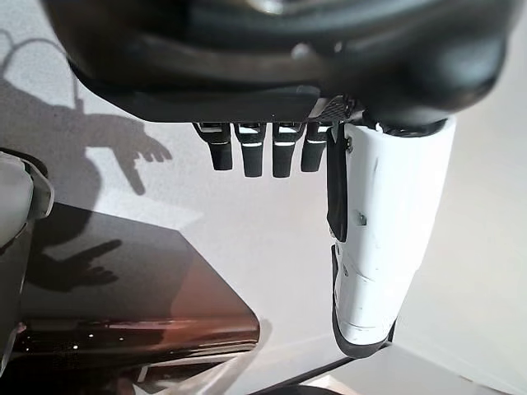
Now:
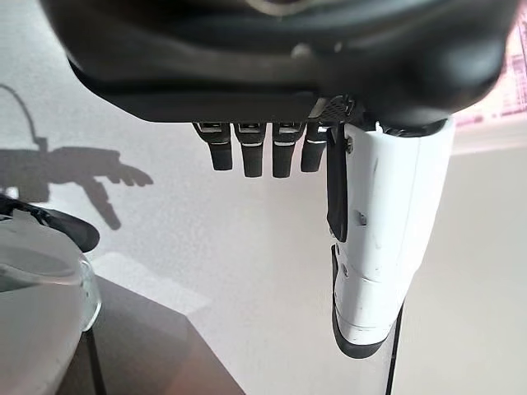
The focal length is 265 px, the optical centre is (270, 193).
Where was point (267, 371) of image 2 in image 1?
[275, 266]
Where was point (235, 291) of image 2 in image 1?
[227, 201]
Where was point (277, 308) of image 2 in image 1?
[276, 211]
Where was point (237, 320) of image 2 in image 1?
[235, 227]
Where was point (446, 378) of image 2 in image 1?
[456, 251]
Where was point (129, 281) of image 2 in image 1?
[104, 205]
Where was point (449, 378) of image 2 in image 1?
[459, 251]
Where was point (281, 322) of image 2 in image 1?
[283, 223]
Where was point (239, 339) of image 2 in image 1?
[241, 243]
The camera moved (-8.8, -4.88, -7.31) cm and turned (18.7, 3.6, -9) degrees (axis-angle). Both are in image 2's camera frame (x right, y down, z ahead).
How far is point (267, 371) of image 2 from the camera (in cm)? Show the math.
In image 1: (275, 266)
Lens distortion: small
Without the rotation = (275, 266) rotated by (-18.7, -3.6, 9) degrees = (237, 371)
Shift in x = 237 - 267 = -30 px
Pixels from centre = 237 - 270 = -33 px
Depth = (focal length * move right - pixels from centre * move ahead) / shift = (265 * (-8.8) - (-33) * (-7.31)) / (-30) = (-2332 - 241.23) / (-30) = -2573.23 / (-30) = 85.8 cm
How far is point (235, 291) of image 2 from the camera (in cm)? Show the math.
In image 1: (227, 201)
Lens distortion: small
Without the rotation = (227, 201) rotated by (-18.7, -3.6, 9) degrees = (198, 283)
Shift in x = 198 - 235 = -37 px
Pixels from centre = 198 - 270 = -72 px
Depth = (focal length * move right - pixels from centre * move ahead) / shift = (265 * (-8.8) - (-72) * (-7.31)) / (-37) = (-2332 - 526.32) / (-37) = -2858.32 / (-37) = 77.3 cm
